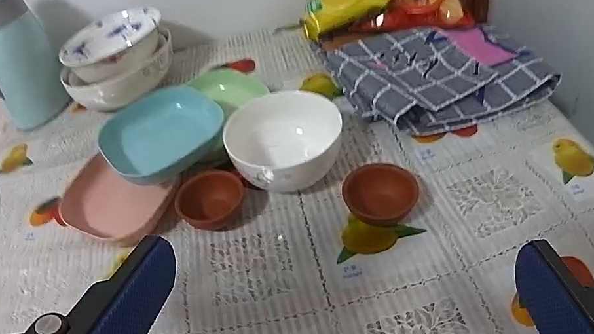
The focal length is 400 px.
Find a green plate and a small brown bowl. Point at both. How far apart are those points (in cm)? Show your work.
Green plate: at (230, 88), depth ≈ 54.1 cm
Small brown bowl: at (378, 194), depth ≈ 39.3 cm
Offset across the image ≈ 22.6 cm
Depth offset = 54.1 - 39.3 = 14.8 cm
Distance = √(offset across the image² + depth offset²) = √(22.6² + 14.8²) = 27.0 cm
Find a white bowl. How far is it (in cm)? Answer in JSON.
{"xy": [284, 138], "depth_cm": 46.0}
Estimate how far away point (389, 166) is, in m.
0.40
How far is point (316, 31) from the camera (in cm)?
62.2
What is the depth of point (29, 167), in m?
0.45
